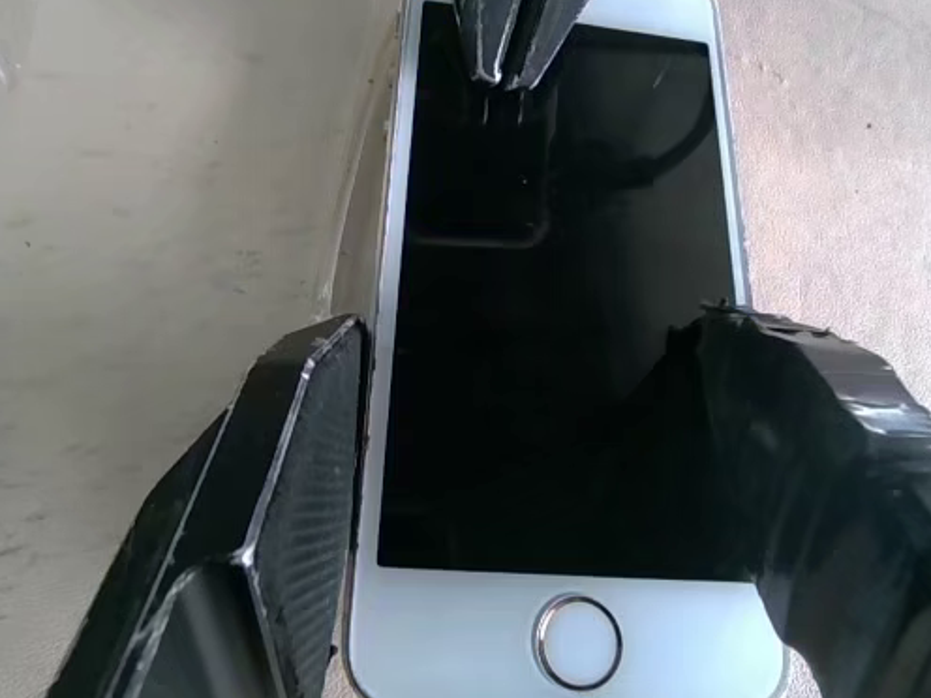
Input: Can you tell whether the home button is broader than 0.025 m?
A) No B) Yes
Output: A
